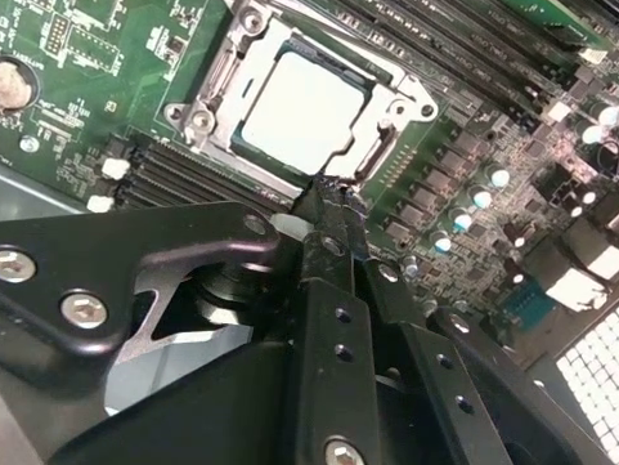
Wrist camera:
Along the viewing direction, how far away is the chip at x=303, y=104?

Estimated at 21.2 cm.

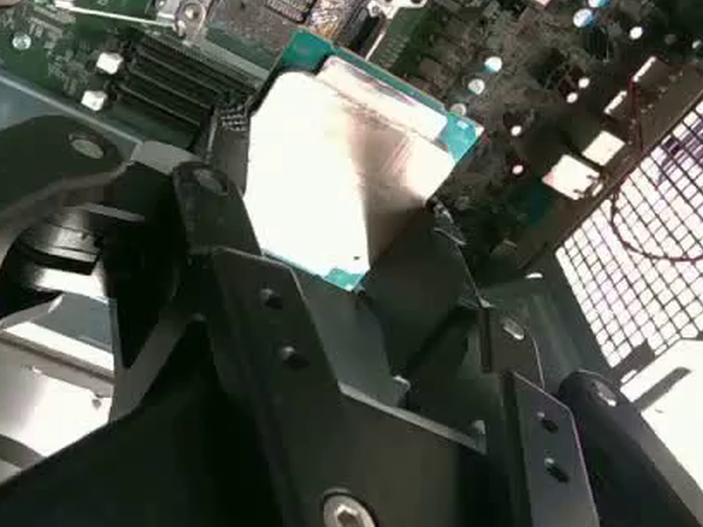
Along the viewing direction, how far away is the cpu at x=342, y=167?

Estimated at 14.6 cm.

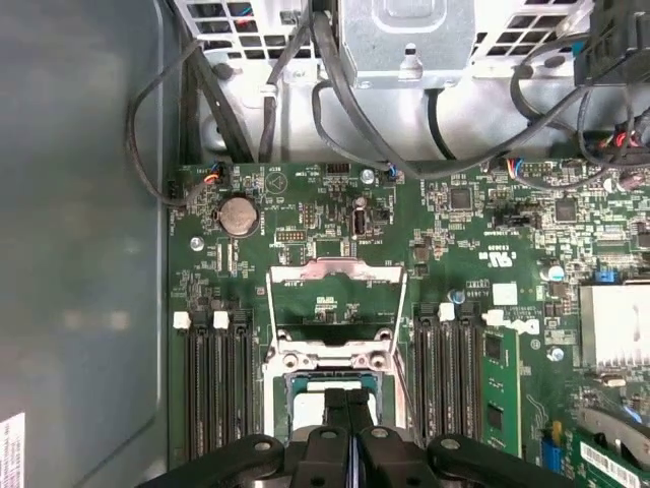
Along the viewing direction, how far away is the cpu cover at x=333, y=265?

Estimated at 21.5 cm.

